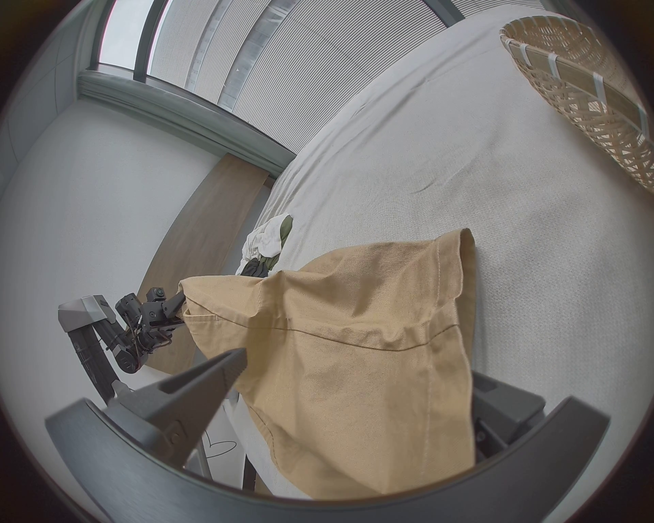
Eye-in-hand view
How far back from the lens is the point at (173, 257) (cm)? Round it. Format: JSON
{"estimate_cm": 79}
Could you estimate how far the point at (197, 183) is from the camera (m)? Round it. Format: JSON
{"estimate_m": 1.02}
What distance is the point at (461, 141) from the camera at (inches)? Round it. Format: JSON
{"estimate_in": 6}
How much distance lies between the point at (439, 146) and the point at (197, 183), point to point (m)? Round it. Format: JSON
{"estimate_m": 1.42}
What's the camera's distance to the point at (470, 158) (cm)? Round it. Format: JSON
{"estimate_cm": 13}
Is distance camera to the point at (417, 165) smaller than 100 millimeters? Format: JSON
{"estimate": false}
